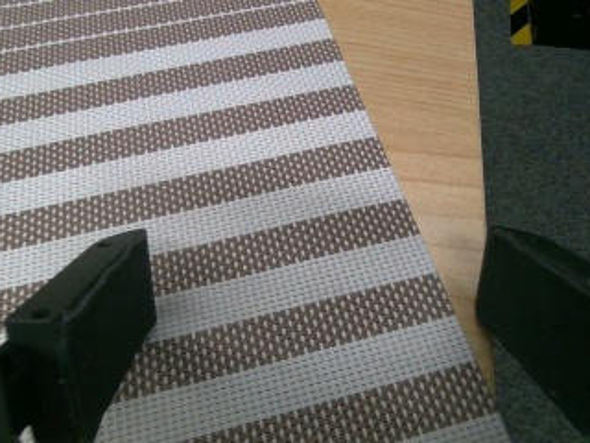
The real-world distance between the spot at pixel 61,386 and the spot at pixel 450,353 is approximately 8.2cm.
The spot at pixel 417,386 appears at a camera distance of 9.3cm.
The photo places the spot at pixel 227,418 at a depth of 8.8cm.
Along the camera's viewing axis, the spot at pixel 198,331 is 9.6cm out.
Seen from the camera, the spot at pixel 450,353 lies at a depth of 9.6cm.
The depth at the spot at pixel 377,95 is 13.4cm.
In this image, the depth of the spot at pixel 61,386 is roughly 5.5cm.
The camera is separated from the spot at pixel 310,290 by 10.2cm.
